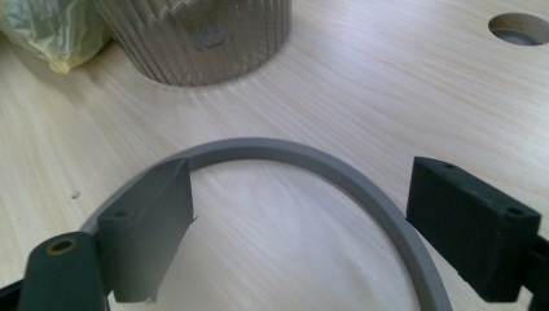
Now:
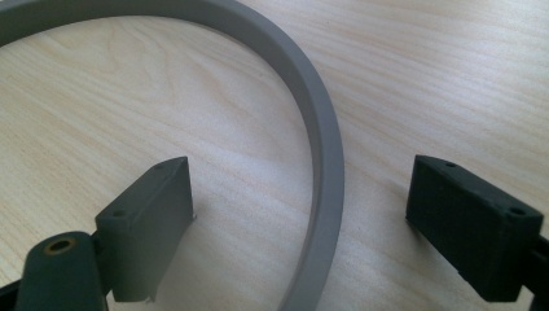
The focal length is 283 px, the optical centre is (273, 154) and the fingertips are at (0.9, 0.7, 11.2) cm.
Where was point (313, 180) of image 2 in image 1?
out of view
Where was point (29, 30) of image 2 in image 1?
[196, 165]
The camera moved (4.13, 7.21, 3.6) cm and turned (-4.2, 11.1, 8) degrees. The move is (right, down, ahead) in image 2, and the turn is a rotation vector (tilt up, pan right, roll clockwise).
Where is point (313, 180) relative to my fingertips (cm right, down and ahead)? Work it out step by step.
In image 1: out of view, so can't triangulate
Depth by eye ≈ 10.8 cm
Right of the camera = (x - centre x) × depth / focal length = (313 - 273) × 10.8 / 283 = 1.5 cm
Down from the camera = (y - centre y) × depth / focal length = (180 - 154) × 10.8 / 283 = 1.0 cm
From the fingertips = (right, down, depth) - fingertips = (1.5, 1.0, 10.8) - (0.9, 0.7, 11.2) = (0.6, 0.3, -0.4) cm
Between the fingers? yes
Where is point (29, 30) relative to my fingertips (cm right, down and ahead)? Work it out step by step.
In image 1: (196, 165)
Lens distortion: small
Without the rotation = (196, 165) rotated by (4.2, -11.1, -8) degrees = (134, 160)
Shift in y = 160 - 30 = 130 px
Pixels from centre = 160 - 154 = 6 px
Depth = (focal length × move down - pixels from centre × move ahead) / shift = (283 × 7.21 - 6 × 3.6) / 130 = (2040.43 - 21.6) / 130 = 2018.83 / 130 = 15.5 cm
Right of the camera ≈ -13.6 cm
Down from the camera ≈ -6.9 cm
From the fingertips = (right, down, depth) - fingertips = (-13.6, -6.9, 15.5) - (0.9, 0.7, 11.2) = (-14.5, -7.6, 4.3) cm
Between the fingers? no
